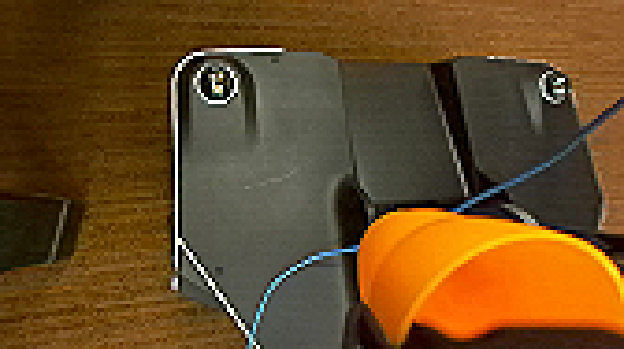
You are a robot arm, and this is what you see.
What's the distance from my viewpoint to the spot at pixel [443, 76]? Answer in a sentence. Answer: I'd say 554 millimeters.
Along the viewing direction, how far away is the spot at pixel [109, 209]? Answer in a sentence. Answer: That's 542 millimeters.
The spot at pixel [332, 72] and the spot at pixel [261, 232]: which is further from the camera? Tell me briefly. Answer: Probably the spot at pixel [332, 72].
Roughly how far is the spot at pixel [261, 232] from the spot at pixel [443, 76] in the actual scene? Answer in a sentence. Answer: They're about 390 millimeters apart.
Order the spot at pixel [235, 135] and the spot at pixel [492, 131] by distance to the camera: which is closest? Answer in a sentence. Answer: That would be the spot at pixel [235, 135].
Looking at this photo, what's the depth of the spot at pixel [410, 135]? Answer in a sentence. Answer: Its depth is about 529 millimeters.
